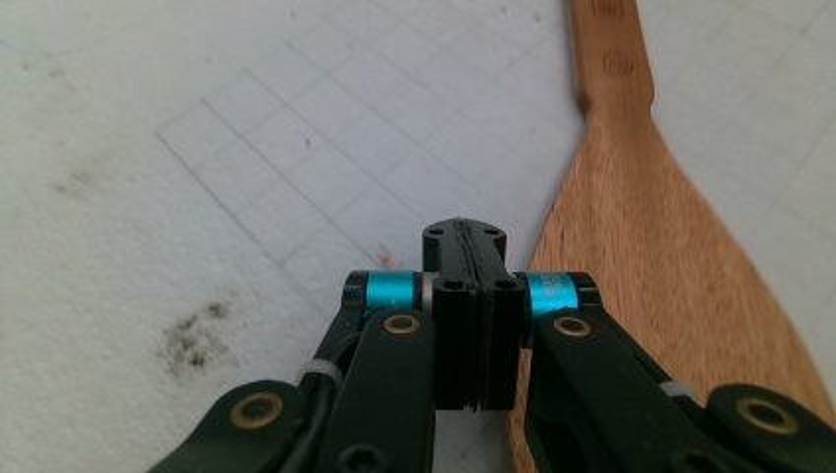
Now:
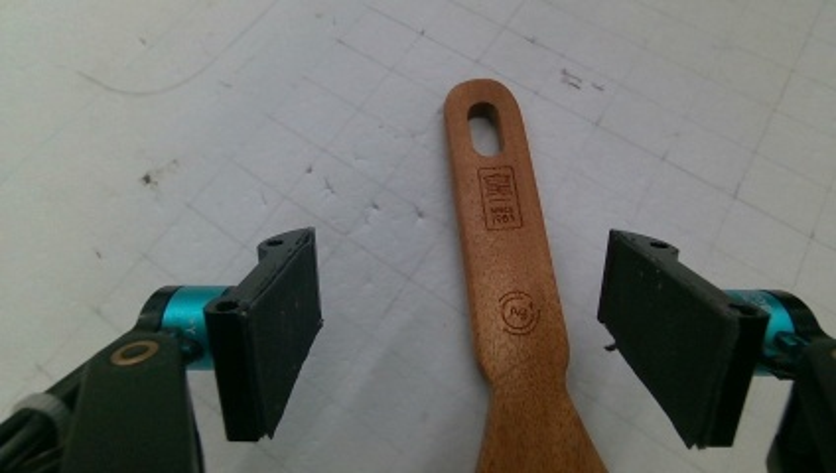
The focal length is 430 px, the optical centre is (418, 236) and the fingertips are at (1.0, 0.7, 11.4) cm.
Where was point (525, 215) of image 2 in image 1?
[624, 10]
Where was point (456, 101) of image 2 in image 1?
out of view
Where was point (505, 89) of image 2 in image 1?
out of view
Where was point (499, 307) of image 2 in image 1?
[600, 59]
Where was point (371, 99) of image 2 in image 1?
out of view
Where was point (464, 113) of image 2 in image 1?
out of view
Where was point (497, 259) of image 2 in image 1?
[601, 32]
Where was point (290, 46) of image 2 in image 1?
out of view
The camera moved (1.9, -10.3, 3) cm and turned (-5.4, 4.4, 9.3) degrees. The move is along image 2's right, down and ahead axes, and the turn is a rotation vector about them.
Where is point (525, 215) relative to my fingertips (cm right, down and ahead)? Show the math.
Match in image 1: (624, 10)
Lens distortion: small
Without the rotation = (624, 10) rotated by (5.4, -4.4, -9.3) degrees = (553, -66)
Parallax in y = -66 − 215 = -281 px
Pixels from centre = -66 − 236 = -302 px
Depth = (focal length × move down − pixels from centre × move ahead) ÷ parallax = (430 × (-10.3) − (-302) × 3) ÷ (-281) = (-4429 − (-906)) ÷ (-281) = -3523 ÷ (-281) = 12.5 cm
Right of the camera = (x − centre x) × depth ÷ focal length = (525 − 418) × 12.5 ÷ 430 = 3.1 cm
Down from the camera = (y − centre y) × depth ÷ focal length = (215 − 236) × 12.5 ÷ 430 = -0.6 cm
Offset = (right, down, depth) − fingertips = (3.1, -0.6, 12.5) − (1.0, 0.7, 11.4) = (2.1, -1.3, 1.1) cm
Between the fingers? maybe
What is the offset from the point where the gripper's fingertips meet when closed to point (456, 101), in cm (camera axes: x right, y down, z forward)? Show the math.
Match in image 1: out of view, so can't triangulate
Estimated depth ≈ 13.9 cm
Right of the camera = (x − centre x) × depth ÷ focal length = (456 − 418) × 13.9 ÷ 430 = 1.2 cm
Down from the camera = (y − centre y) × depth ÷ focal length = (101 − 236) × 13.9 ÷ 430 = -4.4 cm
Offset = (right, down, depth) − fingertips = (1.2, -4.4, 13.9) − (1.0, 0.7, 11.4) = (0.2, -5.1, 2.5) cm
Between the fingers? no
